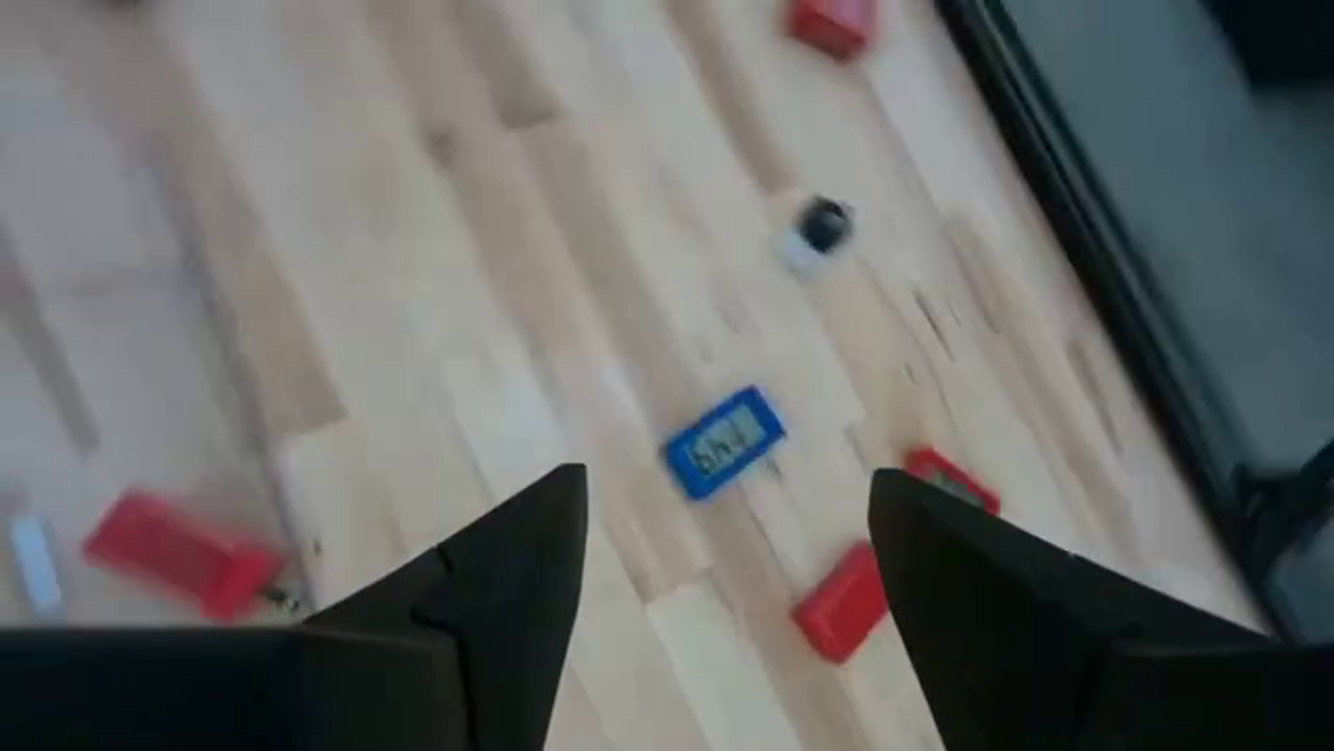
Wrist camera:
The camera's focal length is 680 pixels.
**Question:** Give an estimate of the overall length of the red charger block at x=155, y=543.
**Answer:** 6 cm

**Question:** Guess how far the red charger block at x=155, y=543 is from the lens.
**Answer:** 24 cm

